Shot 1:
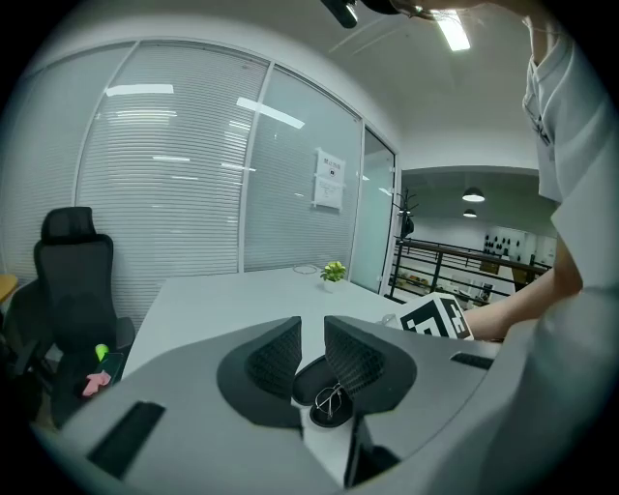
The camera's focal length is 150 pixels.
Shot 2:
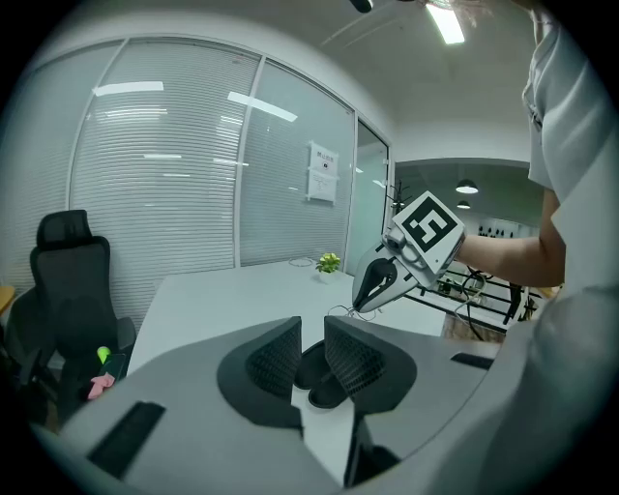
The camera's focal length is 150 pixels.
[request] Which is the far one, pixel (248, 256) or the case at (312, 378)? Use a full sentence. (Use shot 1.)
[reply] Checking pixel (248, 256) against the case at (312, 378), the farther from the camera turns out to be pixel (248, 256).
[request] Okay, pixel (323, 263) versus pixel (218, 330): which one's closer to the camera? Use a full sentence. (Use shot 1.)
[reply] Comparing pixel (323, 263) and pixel (218, 330), the smaller distance from the camera belongs to pixel (218, 330).
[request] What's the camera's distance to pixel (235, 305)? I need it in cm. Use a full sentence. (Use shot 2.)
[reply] From the lens, pixel (235, 305) is about 49.0 cm away.
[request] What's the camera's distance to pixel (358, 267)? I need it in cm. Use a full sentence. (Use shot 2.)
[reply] Pixel (358, 267) sits 23.7 cm from the camera.
